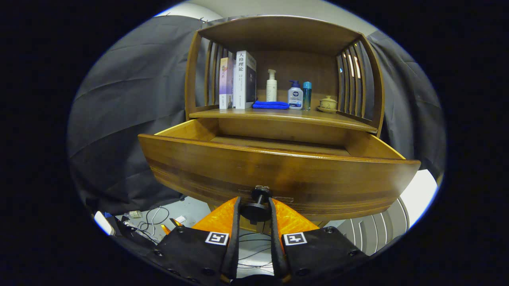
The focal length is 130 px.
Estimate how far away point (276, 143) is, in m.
0.423
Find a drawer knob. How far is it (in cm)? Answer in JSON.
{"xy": [257, 206], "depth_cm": 11.9}
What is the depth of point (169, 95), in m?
0.682
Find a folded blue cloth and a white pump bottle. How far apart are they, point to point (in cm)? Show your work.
Folded blue cloth: at (270, 103), depth ≈ 45.4 cm
White pump bottle: at (271, 85), depth ≈ 48.2 cm
Offset across the image ≈ 11.2 cm
Depth offset = 48.2 − 45.4 = 2.8 cm
Straight-line distance = √(offset across the image² + depth offset²) = √(11.2² + 2.8²) = 11.5 cm
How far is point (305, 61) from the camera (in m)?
0.482
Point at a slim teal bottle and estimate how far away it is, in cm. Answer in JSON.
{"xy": [307, 95], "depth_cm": 47.2}
